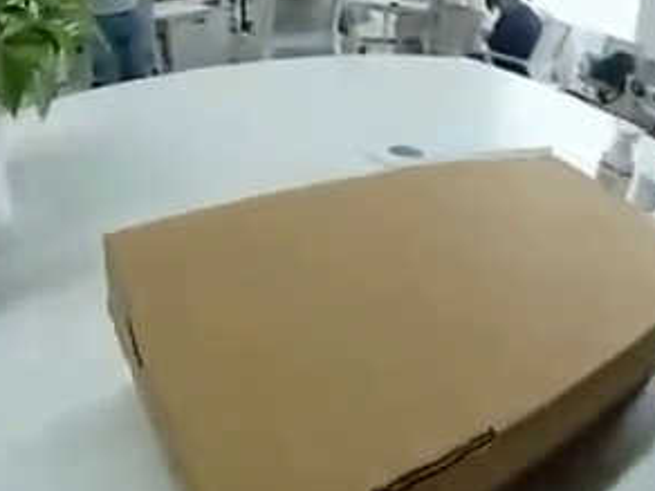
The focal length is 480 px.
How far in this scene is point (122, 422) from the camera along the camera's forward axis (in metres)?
0.215

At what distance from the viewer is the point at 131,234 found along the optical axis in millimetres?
192

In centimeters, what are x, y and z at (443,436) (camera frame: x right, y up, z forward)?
(3.2, -4.9, 11.7)

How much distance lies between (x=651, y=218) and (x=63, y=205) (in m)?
0.488

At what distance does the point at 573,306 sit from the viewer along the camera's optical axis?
16.9 centimetres

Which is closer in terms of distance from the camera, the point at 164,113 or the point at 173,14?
the point at 164,113

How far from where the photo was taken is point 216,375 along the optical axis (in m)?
0.130

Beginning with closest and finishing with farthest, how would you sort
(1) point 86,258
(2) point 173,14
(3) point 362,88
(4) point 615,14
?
(1) point 86,258
(3) point 362,88
(2) point 173,14
(4) point 615,14

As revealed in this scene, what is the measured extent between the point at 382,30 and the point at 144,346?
4.575 meters

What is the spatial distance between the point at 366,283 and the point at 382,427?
6.1 cm

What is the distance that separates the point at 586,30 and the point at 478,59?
205.3 centimetres

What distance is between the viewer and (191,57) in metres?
2.860

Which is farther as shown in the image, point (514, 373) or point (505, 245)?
point (505, 245)

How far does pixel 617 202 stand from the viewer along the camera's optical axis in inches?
10.18

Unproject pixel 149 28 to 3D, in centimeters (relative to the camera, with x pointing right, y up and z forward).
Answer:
(-96.4, 129.8, 240.6)

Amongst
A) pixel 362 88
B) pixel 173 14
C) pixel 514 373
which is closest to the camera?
pixel 514 373

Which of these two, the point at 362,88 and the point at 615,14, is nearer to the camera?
the point at 362,88

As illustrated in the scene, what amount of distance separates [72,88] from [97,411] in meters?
3.353

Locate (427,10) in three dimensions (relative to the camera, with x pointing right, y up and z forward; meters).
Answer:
(0.832, 1.943, 3.491)

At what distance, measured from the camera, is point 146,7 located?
7.641ft

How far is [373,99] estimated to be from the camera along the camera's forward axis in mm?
730

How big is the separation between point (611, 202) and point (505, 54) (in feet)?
10.158

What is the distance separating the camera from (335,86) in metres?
0.798
